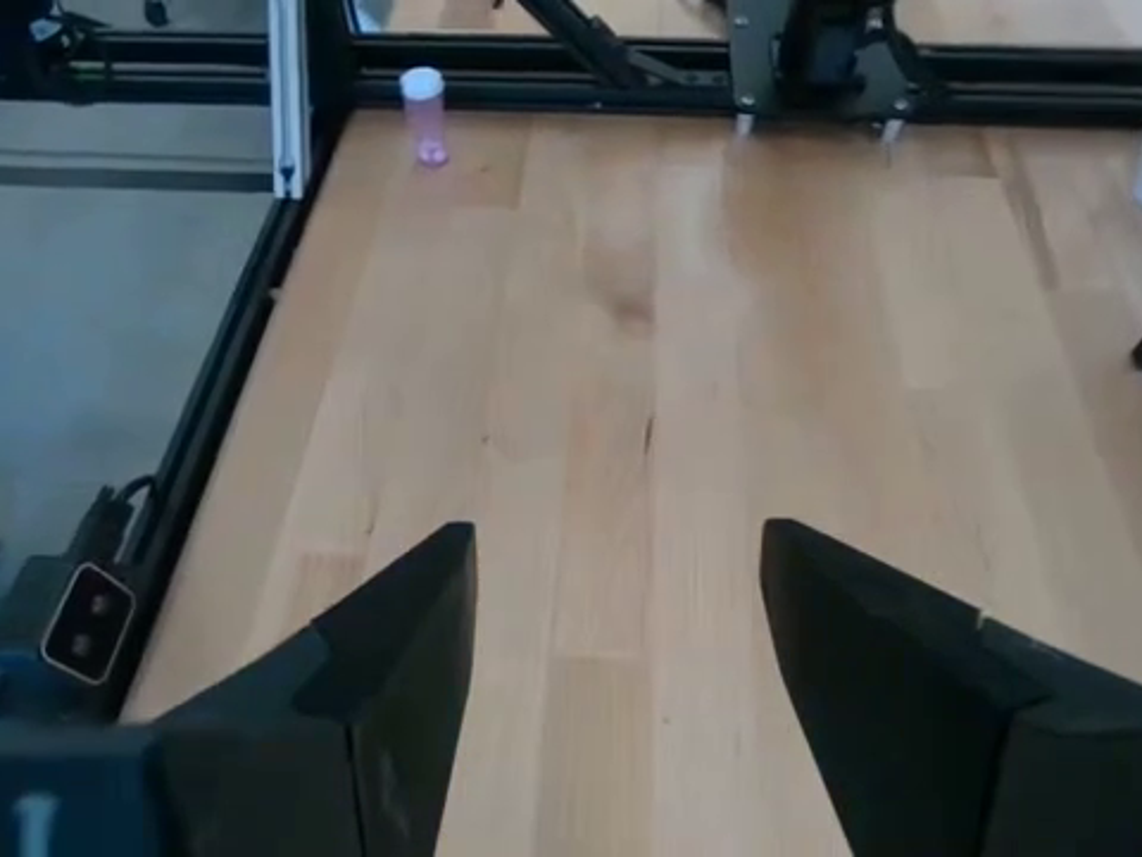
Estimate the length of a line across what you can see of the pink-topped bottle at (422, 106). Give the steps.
Real span: about 6.7 cm
Edge pixels: (421, 67), (425, 165)
Span in the image = sqrt((425 - 421)^2 + (165 - 67)^2) = 98 px
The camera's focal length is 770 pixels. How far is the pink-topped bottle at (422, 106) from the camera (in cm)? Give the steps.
Depth = focal length * real span / span in the image = 770 * 6.7 / 98 = 52.6 cm
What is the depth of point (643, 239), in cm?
50.7
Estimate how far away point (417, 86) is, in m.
0.511
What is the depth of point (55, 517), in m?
1.356
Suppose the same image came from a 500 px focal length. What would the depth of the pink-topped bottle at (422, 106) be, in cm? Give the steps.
Depth = focal length * real span / span in the image = 500 * 6.7 / 98 = 34.2 cm
